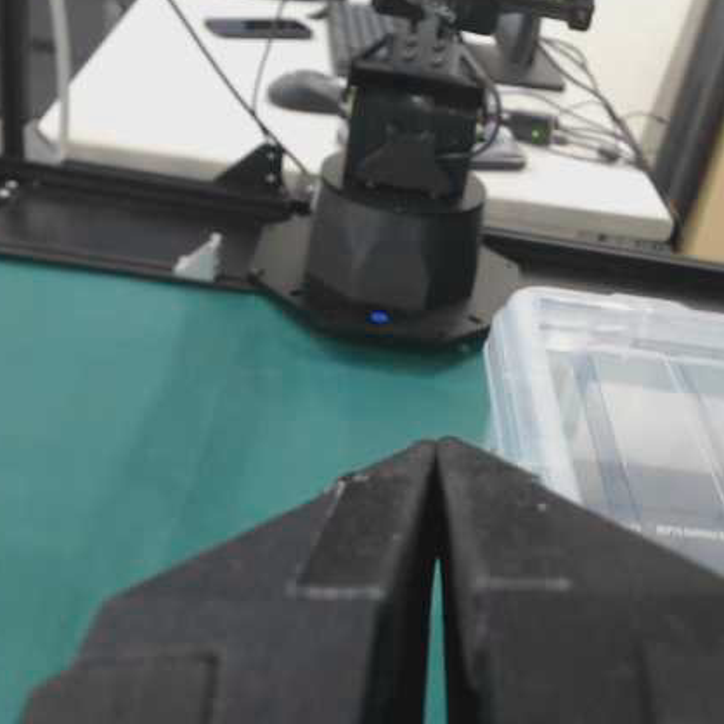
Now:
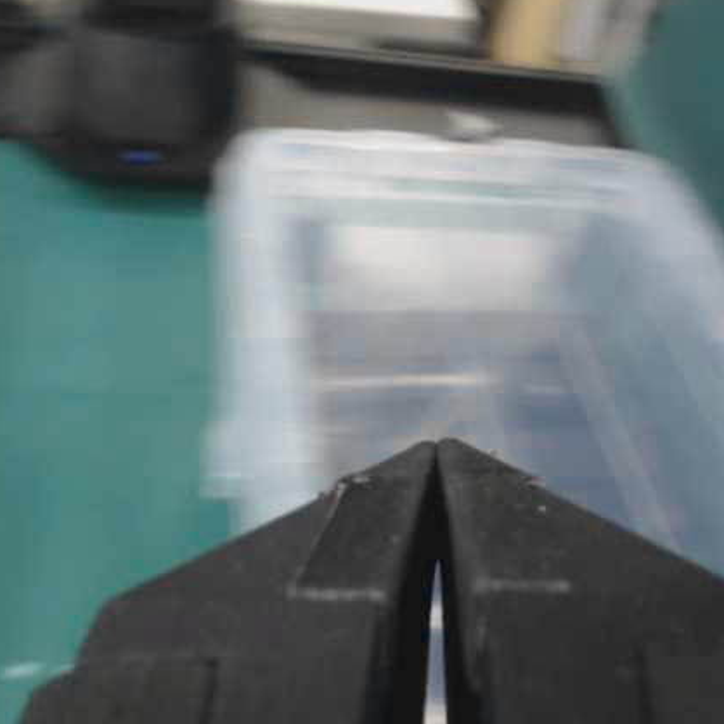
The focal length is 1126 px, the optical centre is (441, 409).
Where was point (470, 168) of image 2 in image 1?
[723, 334]
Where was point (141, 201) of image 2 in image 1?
[376, 360]
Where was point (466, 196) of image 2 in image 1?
[717, 360]
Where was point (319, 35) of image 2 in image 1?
[537, 229]
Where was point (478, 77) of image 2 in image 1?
[694, 272]
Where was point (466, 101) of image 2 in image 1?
[680, 293]
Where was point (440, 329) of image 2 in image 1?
[686, 484]
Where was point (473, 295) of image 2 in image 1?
[713, 458]
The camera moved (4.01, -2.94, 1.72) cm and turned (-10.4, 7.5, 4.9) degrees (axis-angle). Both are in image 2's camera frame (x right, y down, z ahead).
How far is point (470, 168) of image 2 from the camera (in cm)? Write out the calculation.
Same point in image 1: (723, 334)
Lens distortion: small
Corrected for the turn = (723, 334) rotated by (10.4, -7.5, -4.9) degrees = (560, 110)
Disparity in x = 560 - 470 = 90 px
Pixels from centre = 560 - 441 = 119 px
Depth = (focal length * move right - pixels from centre * move ahead) / disparity = (1126 * 4.01 - 119 * 1.72) / 90 = (4515.26 - 204.68) / 90 = 4310.58 / 90 = 47.9 cm
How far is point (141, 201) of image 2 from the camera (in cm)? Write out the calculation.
Same point in image 1: (376, 360)
Lens distortion: small
Corrected for the turn = (376, 360) rotated by (10.4, -7.5, -4.9) degrees = (209, 161)
Disparity in x = 209 - 141 = 68 px
Pixels from centre = 209 - 441 = -232 px
Depth = (focal length * move right - pixels from centre * move ahead) / disparity = (1126 * 4.01 - (-232) * 1.72) / 68 = (4515.26 - (-399.04)) / 68 = 4914.3 / 68 = 72.3 cm
